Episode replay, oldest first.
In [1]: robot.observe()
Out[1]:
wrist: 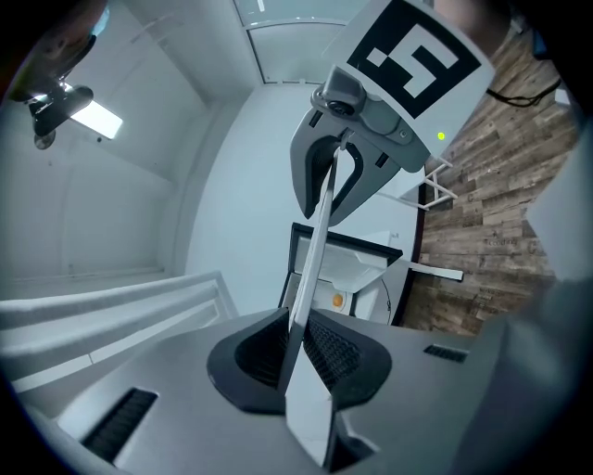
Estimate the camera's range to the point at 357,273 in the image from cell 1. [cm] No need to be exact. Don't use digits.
Sixty-one centimetres.
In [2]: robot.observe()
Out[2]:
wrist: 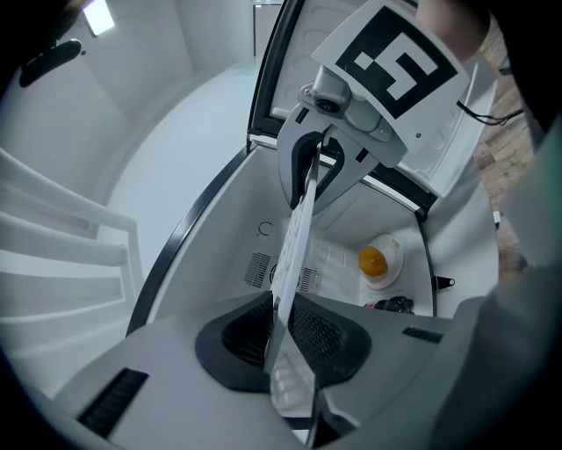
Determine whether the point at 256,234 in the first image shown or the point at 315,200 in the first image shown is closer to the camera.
The point at 315,200 in the first image shown.
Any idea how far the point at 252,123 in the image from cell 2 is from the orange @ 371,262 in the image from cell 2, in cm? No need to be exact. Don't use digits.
Forty-four centimetres.
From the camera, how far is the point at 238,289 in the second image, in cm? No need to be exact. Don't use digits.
Thirty-two centimetres.
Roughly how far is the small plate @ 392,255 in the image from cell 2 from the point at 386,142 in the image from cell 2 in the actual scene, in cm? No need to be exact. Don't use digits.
Thirty-four centimetres.
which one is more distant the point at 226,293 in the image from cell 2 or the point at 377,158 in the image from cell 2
The point at 226,293 in the image from cell 2.
